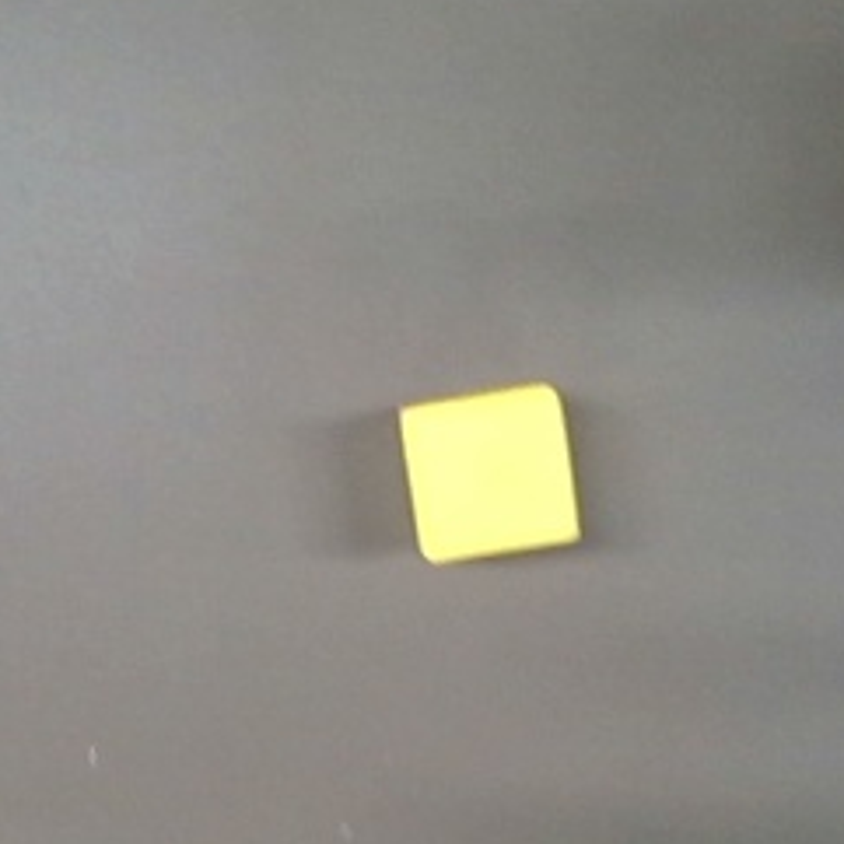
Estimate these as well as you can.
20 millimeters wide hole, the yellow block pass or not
No.
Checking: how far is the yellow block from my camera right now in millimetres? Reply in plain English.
The estimated depth of the yellow block from the camera is 433 millimeters.
